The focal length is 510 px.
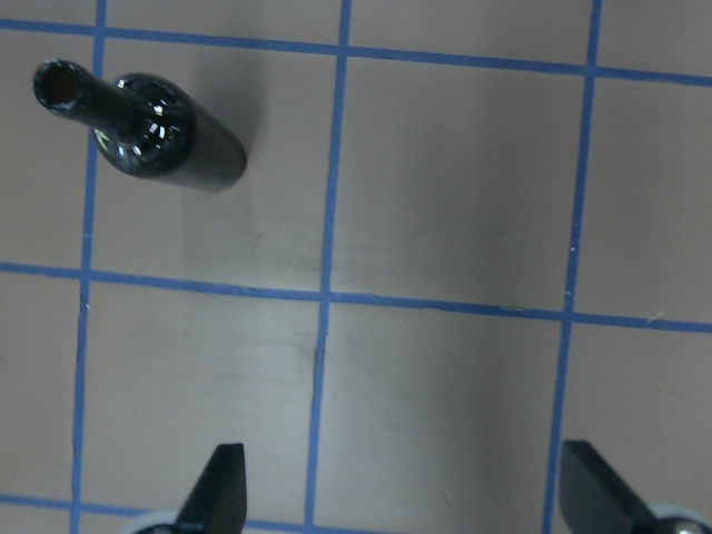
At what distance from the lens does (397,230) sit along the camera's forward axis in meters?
0.507

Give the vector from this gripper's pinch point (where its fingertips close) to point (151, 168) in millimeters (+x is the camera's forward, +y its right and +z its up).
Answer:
(183, -151, 124)

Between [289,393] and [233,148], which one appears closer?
[233,148]

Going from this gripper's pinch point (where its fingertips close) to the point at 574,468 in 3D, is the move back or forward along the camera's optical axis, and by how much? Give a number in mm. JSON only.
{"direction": "back", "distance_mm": 25}

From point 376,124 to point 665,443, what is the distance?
429 millimetres

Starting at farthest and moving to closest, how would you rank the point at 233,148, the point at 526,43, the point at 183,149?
1. the point at 526,43
2. the point at 233,148
3. the point at 183,149

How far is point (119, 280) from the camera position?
1.689 ft

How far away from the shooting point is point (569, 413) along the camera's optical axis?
514mm

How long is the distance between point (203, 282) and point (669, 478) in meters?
0.508

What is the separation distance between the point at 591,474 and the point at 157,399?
0.481m

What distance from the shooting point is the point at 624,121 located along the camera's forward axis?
0.498m

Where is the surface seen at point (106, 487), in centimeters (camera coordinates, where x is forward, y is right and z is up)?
(52.6, -26.1, -22.7)

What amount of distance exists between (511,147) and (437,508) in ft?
1.211

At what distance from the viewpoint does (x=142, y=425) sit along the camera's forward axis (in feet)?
1.712

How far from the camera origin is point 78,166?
509mm

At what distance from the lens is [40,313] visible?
51.7cm

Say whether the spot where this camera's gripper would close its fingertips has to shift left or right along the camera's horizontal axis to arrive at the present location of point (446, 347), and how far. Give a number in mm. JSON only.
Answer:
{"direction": "right", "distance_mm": 74}

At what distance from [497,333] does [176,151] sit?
13.38 inches

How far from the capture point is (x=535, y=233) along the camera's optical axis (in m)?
0.505

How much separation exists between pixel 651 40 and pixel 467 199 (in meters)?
0.232

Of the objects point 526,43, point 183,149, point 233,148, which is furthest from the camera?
point 526,43

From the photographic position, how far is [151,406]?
521 millimetres

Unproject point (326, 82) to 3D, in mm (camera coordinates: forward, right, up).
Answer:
(501, -33, 179)

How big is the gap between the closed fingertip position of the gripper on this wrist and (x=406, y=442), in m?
0.379

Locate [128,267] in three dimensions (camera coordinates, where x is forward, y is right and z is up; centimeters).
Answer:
(51.4, -23.2, -0.1)

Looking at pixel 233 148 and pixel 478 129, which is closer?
pixel 233 148
